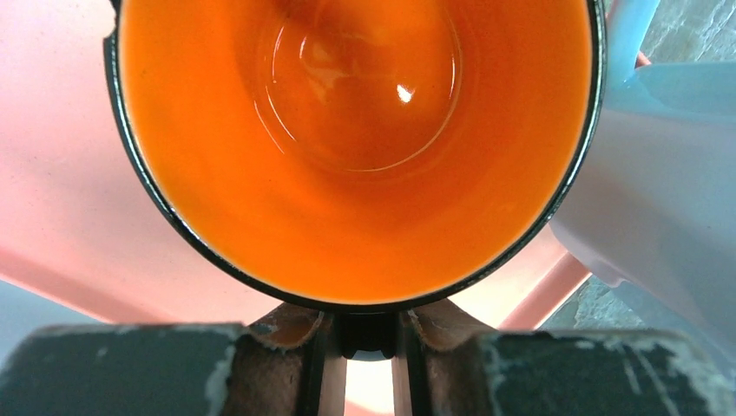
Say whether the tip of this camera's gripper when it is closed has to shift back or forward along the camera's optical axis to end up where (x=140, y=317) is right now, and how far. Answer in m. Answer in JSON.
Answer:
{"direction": "forward", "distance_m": 0.022}

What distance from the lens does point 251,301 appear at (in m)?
0.179

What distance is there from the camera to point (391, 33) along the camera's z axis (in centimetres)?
13.1

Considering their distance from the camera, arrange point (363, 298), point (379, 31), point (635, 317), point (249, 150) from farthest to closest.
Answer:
point (635, 317) → point (379, 31) → point (249, 150) → point (363, 298)

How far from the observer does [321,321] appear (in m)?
0.079

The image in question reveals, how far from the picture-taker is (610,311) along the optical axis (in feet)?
0.686

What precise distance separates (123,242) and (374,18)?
0.457 ft

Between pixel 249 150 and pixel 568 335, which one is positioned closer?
pixel 568 335

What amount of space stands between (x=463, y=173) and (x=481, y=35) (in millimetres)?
43

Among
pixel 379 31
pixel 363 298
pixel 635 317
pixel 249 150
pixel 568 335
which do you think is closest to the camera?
pixel 568 335

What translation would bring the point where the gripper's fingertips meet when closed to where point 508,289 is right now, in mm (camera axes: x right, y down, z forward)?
(71, 22, 42)

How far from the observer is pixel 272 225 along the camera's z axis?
0.095 meters

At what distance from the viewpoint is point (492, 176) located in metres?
0.097

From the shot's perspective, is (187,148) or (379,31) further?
(379,31)

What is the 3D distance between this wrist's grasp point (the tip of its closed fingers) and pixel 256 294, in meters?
0.065

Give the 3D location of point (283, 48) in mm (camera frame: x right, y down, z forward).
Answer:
(-31, -56, 130)

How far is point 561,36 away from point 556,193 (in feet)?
0.105

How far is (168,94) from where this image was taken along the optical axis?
8.2cm

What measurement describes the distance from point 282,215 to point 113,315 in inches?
4.77

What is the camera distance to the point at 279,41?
0.421 feet

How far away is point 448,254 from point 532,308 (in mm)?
131

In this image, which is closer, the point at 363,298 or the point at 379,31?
the point at 363,298

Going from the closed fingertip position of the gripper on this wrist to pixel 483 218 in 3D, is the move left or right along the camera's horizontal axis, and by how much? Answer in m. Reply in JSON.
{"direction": "right", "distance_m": 0.028}

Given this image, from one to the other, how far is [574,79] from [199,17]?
0.086 meters

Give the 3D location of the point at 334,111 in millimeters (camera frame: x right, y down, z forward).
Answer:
(-14, -36, 137)

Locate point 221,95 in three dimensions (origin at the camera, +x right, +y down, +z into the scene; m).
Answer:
(-0.042, -0.032, 0.103)

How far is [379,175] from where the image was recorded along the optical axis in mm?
138
